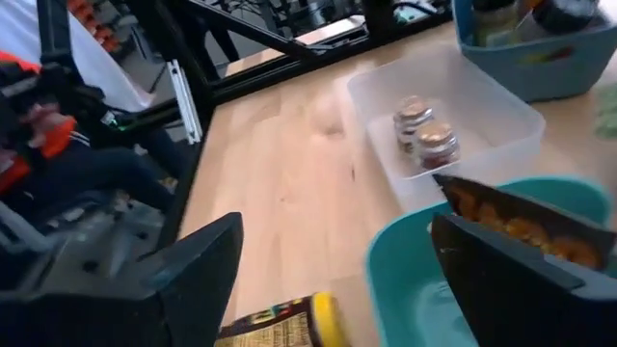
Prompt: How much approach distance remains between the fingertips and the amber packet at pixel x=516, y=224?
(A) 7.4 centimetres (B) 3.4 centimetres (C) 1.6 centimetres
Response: B

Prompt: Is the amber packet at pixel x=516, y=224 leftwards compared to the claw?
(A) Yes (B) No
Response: B

